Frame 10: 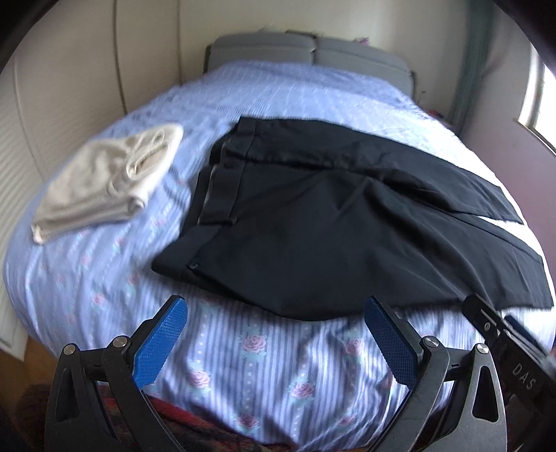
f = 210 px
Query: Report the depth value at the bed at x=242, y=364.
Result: 18.8 centimeters
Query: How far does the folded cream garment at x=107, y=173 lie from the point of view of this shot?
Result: 26.2 centimeters
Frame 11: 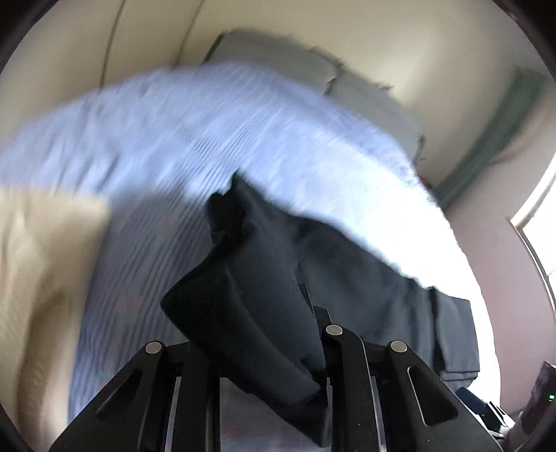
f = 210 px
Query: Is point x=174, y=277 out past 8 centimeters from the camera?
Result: yes
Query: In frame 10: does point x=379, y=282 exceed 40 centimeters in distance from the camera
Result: no
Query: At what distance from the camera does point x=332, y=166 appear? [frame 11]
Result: 49.6 centimeters
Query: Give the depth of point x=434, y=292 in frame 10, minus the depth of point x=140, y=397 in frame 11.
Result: 15.1 centimeters
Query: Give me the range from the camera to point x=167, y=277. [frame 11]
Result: 17.5 centimeters
